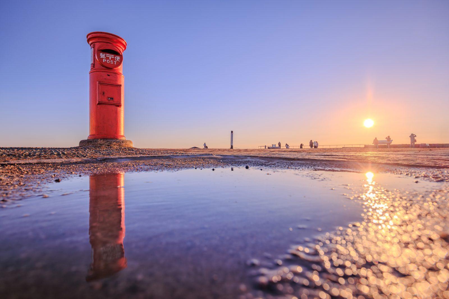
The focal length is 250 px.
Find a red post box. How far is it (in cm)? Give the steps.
Pixel: (106, 91)
Edge pixels: (105, 32), (106, 145)
Span in the image = sqrt((106 - 105)^2 + (145 - 32)^2) = 113 px
Actual span ≈ 138.6 cm
Depth = focal length * actual span / span in the image = 250 * 138.6 / 113 = 306.6 cm
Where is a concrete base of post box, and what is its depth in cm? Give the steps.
Pixel: (106, 143)
Edge pixels: (79, 142), (132, 143)
Span in the image = sqrt((132 - 79)^2 + (143 - 142)^2) = 53 px
Actual span ≈ 64.0 cm
Depth = focal length * actual span / span in the image = 250 * 64.0 / 53 = 301.9 cm
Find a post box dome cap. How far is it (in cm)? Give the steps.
Pixel: (106, 38)
Edge pixels: (87, 35), (125, 42)
Span in the image = sqrt((125 - 87)^2 + (42 - 35)^2) = 39 px
Actual span ≈ 48.6 cm
Depth = focal length * actual span / span in the image = 250 * 48.6 / 39 = 311.5 cm
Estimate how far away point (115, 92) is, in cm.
319.7
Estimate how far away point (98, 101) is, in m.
3.085
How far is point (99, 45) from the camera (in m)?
3.099
